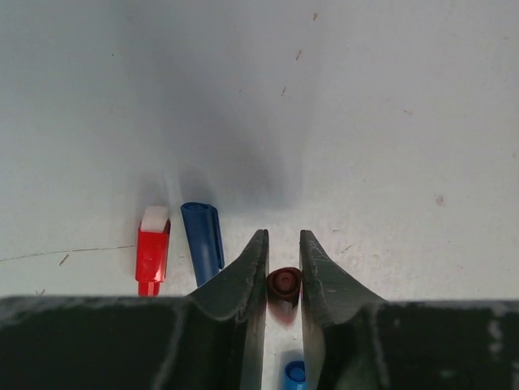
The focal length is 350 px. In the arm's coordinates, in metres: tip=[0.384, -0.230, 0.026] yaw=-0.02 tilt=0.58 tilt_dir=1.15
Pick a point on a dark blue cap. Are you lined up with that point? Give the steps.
Dark blue cap: at (200, 214)
Where the gripper would land: (276, 222)
Error right in the image ~ -0.033 m
Error up in the image ~ 0.011 m
Image right, in the arm's axes = (cos(yaw), sin(yaw)) = (cos(-0.02), sin(-0.02)) = (1.000, -0.020)
Image up, in the arm's axes = (-sin(yaw), cos(yaw)) = (0.020, 1.000)
Move = error right * image right + error up * image up = -0.033 * (1.000, -0.020) + 0.011 * (0.020, 1.000) = (-0.033, 0.012) m
Goal = tip + move = (0.384, -0.230) + (-0.033, 0.012) = (0.351, -0.218) m
Distance to move = sqrt((-0.033)**2 + 0.012**2) = 0.035 m
Lined up (within 0.02 m)? 0.035 >= 0.02, so no
